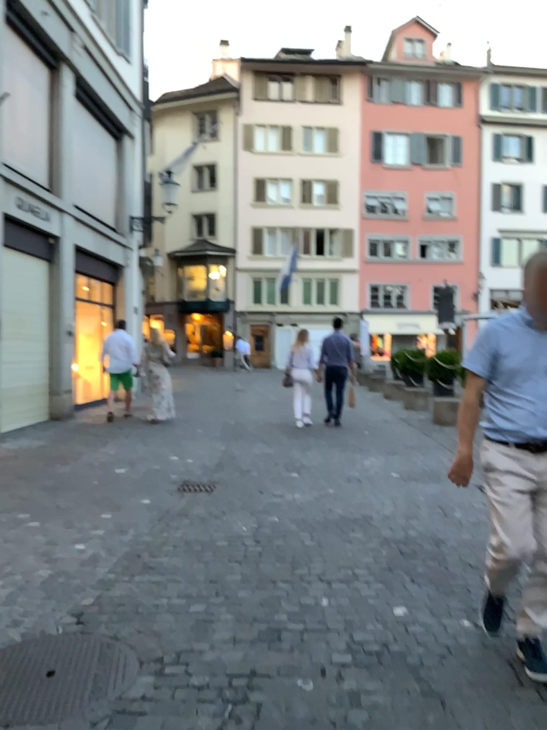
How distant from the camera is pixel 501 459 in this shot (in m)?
2.54

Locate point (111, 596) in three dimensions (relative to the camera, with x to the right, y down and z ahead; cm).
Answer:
(-86, 127, 324)

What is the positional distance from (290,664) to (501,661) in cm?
87

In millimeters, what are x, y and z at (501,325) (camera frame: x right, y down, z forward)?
(987, -137, 2623)

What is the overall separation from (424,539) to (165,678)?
2221 mm

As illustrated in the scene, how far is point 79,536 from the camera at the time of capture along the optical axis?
4191 mm

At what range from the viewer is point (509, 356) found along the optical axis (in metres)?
2.53

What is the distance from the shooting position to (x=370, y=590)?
3240 millimetres

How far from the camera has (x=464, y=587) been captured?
3.30 metres

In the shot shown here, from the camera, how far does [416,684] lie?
233 centimetres

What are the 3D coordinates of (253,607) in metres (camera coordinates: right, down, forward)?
(-0.09, 1.25, 3.05)

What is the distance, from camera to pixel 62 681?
2441 millimetres

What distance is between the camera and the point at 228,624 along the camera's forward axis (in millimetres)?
2869

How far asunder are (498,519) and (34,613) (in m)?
2.28

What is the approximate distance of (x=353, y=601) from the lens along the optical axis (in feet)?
10.2
